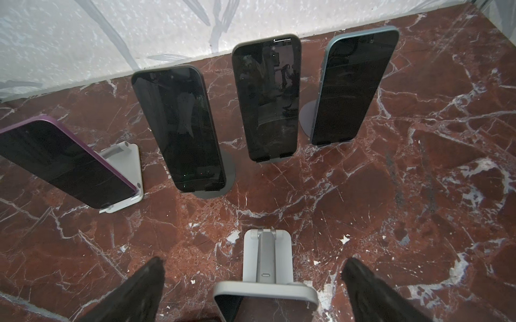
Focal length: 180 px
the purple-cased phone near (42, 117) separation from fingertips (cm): 25.6
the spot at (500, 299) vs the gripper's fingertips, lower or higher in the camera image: lower
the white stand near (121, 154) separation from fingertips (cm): 34.6
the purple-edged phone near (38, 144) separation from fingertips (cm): 26.8
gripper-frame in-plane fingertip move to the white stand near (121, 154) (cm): left by 23.7, then down by 5.2
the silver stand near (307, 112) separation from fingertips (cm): 29.4
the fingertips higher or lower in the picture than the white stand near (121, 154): lower
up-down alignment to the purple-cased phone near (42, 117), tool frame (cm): up by 4.1
